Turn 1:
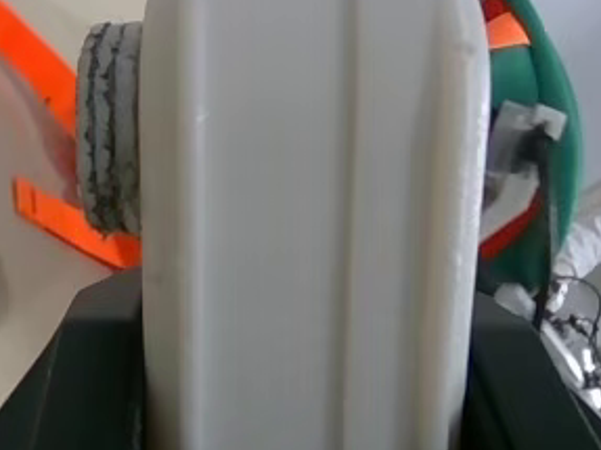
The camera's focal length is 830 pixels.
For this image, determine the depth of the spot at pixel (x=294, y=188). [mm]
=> 67
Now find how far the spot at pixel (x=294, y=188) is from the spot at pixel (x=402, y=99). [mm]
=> 11
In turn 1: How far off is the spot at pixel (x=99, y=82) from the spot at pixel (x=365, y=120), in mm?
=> 24
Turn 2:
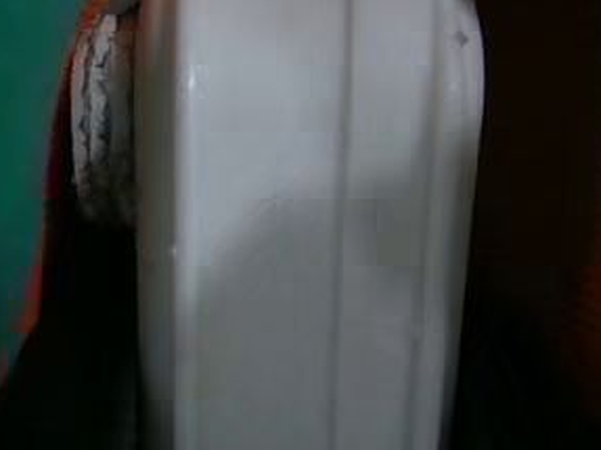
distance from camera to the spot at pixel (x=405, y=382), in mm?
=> 68
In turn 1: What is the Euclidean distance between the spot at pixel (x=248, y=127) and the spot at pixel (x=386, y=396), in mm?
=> 24
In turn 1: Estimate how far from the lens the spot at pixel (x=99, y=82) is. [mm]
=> 73
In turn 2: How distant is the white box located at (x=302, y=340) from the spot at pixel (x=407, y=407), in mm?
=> 10
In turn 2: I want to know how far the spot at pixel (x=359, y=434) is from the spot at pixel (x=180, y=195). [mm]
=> 24
